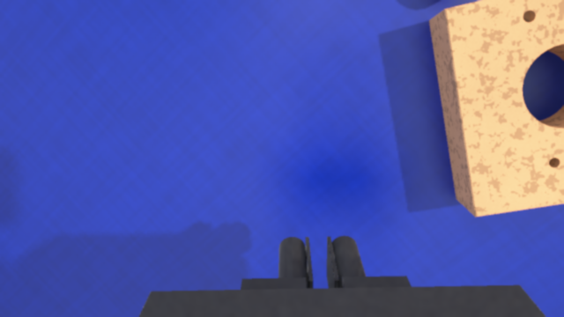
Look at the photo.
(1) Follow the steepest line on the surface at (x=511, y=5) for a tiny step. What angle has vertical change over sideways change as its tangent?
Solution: Around 0°
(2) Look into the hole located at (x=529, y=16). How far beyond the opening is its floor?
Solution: Around 0.2 inches
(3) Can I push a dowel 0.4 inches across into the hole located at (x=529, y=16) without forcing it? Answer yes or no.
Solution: No
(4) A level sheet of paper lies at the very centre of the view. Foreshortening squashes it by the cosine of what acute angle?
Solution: Around 13°
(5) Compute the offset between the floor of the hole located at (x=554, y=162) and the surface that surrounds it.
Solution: Around 0.3 inches
